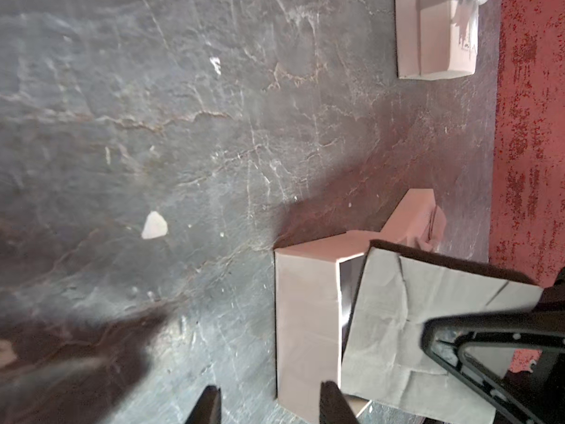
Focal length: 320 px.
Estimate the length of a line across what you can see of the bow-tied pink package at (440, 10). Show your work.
Real size ≈ 6.2 cm
Endpoints: (394, 11), (478, 10)
Size in the image = √((478 - 394)² + (11 - 10)²) = 84 px
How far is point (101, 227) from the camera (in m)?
0.091
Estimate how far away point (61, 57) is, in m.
0.082
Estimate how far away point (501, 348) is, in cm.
13.3
